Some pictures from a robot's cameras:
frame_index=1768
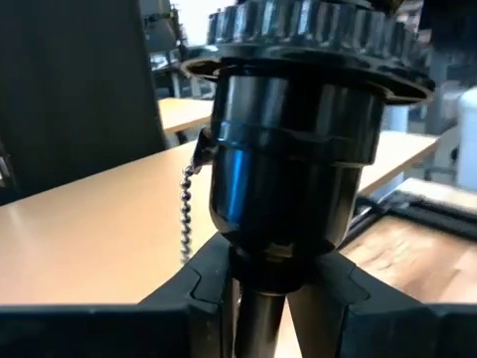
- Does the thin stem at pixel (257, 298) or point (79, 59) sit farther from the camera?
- Point (79, 59)
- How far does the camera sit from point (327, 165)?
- About 73 millimetres
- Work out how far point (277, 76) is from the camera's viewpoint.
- About 70 millimetres
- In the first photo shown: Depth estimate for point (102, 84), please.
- About 1044 millimetres
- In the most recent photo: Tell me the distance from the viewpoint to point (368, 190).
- About 748 millimetres
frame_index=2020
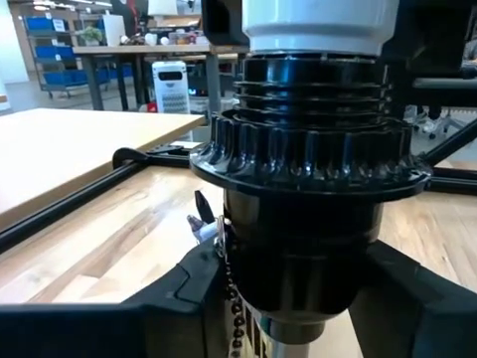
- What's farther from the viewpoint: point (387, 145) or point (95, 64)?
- Point (95, 64)
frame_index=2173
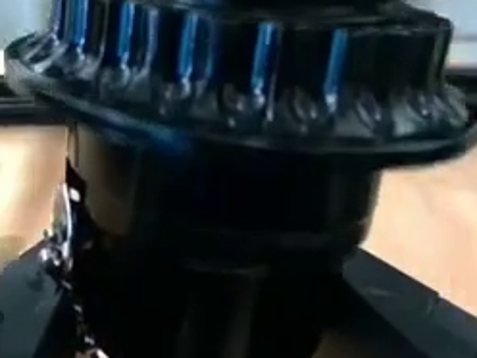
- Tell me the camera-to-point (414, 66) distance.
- About 73 millimetres
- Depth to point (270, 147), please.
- About 64 millimetres
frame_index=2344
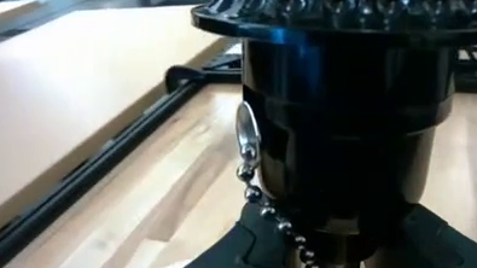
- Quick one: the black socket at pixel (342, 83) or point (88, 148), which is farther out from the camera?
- Point (88, 148)
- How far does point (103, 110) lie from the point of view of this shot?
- About 676 millimetres
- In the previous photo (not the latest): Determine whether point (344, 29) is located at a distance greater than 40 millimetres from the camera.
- Yes
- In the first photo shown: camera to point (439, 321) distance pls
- About 36 millimetres
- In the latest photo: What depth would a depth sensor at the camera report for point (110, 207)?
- About 464 millimetres
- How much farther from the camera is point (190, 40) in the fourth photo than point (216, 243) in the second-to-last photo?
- 831 millimetres
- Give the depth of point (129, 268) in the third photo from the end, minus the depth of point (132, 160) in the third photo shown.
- 300 millimetres
